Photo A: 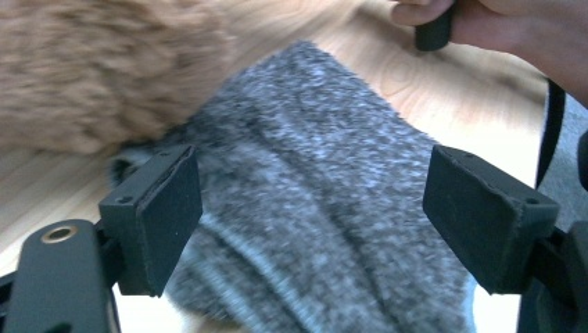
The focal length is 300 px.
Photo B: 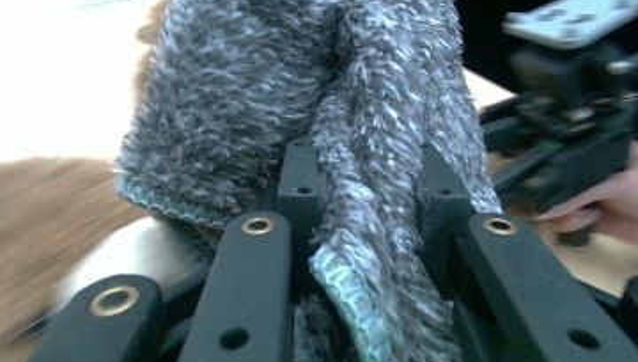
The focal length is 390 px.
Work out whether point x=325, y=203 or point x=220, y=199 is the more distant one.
point x=220, y=199

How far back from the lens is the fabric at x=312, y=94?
0.118 m

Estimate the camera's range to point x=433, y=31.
0.116 m

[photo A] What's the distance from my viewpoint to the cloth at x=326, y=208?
0.143 m

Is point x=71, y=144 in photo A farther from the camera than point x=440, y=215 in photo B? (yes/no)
yes

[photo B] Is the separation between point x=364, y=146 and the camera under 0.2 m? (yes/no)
yes

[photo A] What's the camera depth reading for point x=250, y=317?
0.115 m

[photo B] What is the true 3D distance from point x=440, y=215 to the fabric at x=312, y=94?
0.057 m

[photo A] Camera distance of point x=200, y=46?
0.124 m

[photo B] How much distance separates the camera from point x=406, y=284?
0.082 m

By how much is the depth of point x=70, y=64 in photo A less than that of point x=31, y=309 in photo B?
0.093 m

